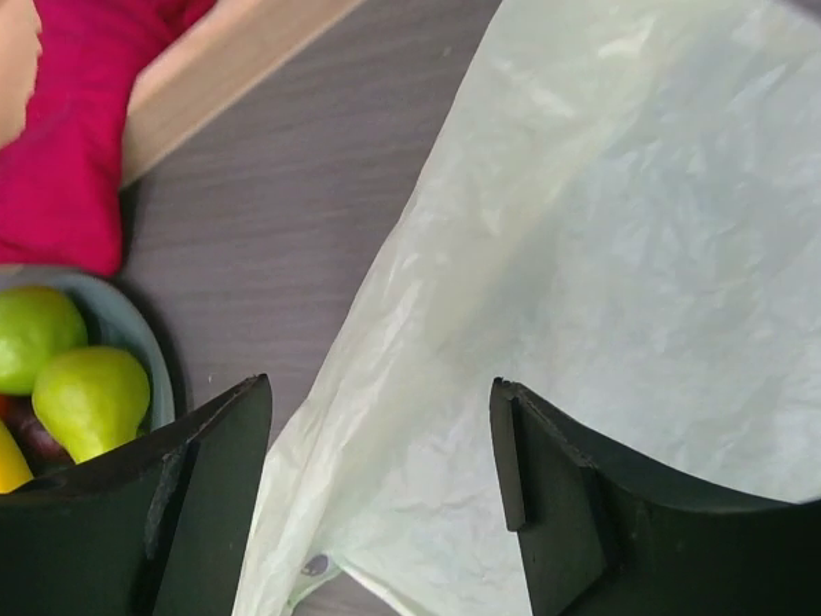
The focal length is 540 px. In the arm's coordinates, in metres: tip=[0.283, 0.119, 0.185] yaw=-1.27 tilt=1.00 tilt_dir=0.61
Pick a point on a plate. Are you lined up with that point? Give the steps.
Plate: at (153, 360)
Spot straight below the gripper: (512, 378)
Error right in the picture ≈ -0.246 m
Error up in the picture ≈ 0.007 m
Picture right, in the arm's axes = (cos(yaw), sin(yaw)) = (cos(-1.27), sin(-1.27)) = (0.296, -0.955)
Picture up, in the arm's axes = (-sin(yaw), cos(yaw)) = (0.955, 0.296)
Move = error right × picture right + error up × picture up = -0.246 × (0.296, -0.955) + 0.007 × (0.955, 0.296) = (-0.066, 0.237) m
Target = tip + move = (0.283, 0.119) + (-0.066, 0.237) = (0.217, 0.356) m
Length of the move = √((-0.066)² + 0.237²) = 0.246 m
Lined up (within 0.02 m)? 0.246 ≥ 0.02, so no
